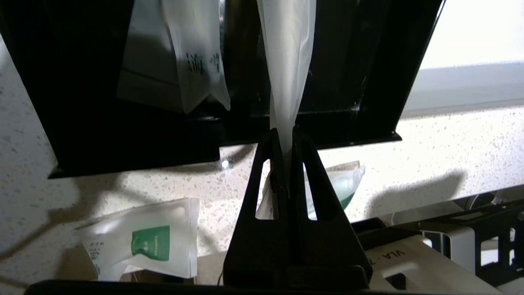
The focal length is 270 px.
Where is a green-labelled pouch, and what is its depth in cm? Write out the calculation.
Location: (150, 243)
Opposite edges: (150, 228), (150, 258)
Size in the image = 258 − 228 = 30 px
True size ≈ 2.4 cm
Depth = focal length × true size ÷ size in the image = 270 × 2.4 ÷ 30 = 21.6 cm
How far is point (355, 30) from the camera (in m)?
0.180
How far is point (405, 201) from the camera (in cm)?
31.9
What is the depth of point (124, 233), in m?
0.205
